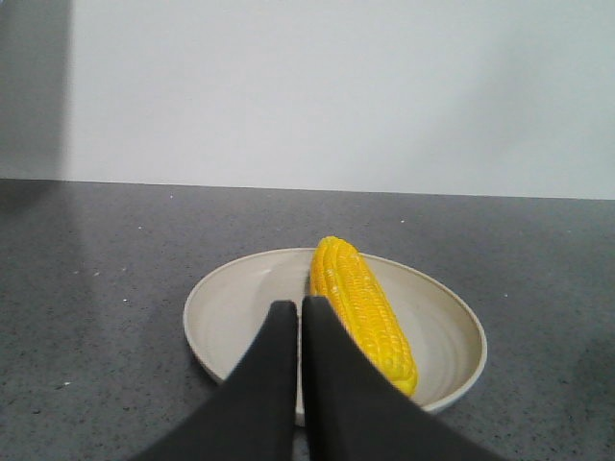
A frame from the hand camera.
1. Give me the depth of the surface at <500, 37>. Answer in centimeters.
63.3cm
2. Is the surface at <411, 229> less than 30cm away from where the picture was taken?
no
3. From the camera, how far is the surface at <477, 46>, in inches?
25.0in
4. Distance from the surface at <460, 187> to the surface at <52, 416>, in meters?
0.599m
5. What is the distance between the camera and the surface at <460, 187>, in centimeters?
70.3cm
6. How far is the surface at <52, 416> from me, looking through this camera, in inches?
10.2in
